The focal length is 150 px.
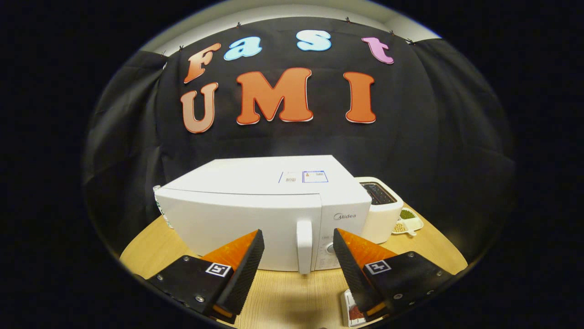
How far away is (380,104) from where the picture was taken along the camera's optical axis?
0.565m

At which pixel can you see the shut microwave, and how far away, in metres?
(268, 210), 0.187 metres

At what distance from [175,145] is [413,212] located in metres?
1.272

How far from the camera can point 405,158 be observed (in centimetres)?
64.0

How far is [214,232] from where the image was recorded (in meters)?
0.214

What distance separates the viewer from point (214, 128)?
0.647 m

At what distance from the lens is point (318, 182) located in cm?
23.5

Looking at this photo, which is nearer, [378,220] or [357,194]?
[357,194]

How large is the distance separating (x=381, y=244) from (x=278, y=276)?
0.968 feet

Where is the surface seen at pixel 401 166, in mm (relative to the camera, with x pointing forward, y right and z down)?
(655, 559, -27)

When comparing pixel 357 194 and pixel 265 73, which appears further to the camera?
pixel 265 73

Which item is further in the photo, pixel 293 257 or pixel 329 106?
pixel 329 106

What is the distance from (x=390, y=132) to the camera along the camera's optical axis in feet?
1.989

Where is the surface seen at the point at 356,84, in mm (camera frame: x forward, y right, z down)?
(541, 277, -457)

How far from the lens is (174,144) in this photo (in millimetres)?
689

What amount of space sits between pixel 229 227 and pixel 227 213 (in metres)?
0.036

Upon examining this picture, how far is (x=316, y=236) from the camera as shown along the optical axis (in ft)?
0.676

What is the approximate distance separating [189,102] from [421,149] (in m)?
1.342
